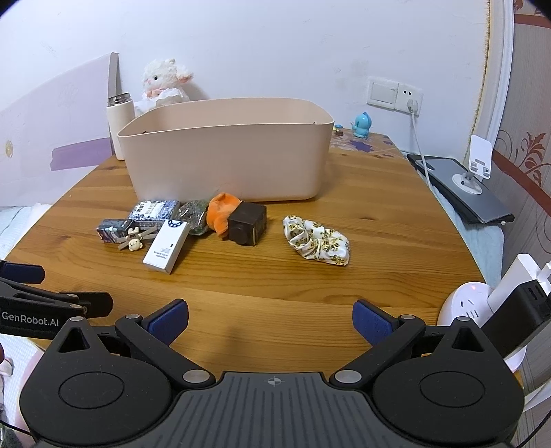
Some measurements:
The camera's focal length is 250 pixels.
At which pixel can you see the dark brown cube, and how far away, in centimeters? Answer: (248, 224), 28 centimetres
Work out how far the orange cloth is from the camera's viewpoint. Report lengths in centimeters. Roughly is fine. Answer: 29 centimetres
